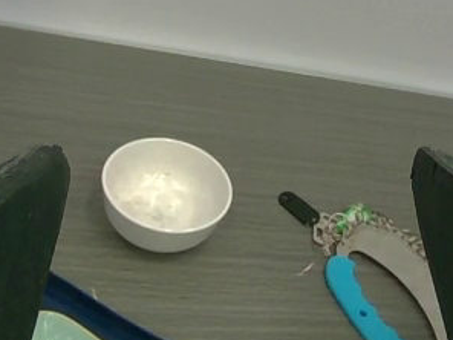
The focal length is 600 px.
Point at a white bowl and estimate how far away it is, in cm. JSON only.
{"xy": [167, 189], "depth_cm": 54.1}
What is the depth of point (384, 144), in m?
0.722
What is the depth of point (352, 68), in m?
0.855
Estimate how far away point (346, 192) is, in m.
0.633
